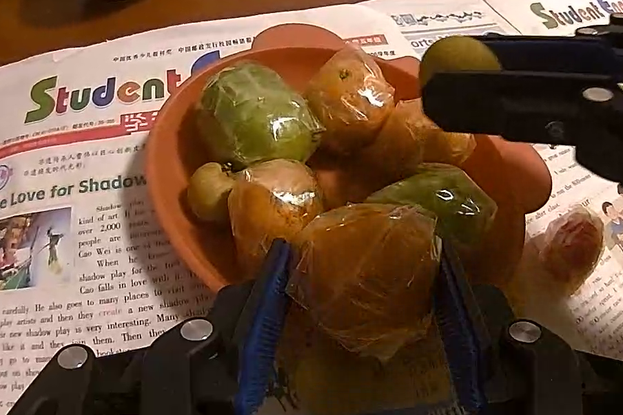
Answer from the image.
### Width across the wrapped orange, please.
35 millimetres

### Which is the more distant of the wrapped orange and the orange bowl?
The orange bowl

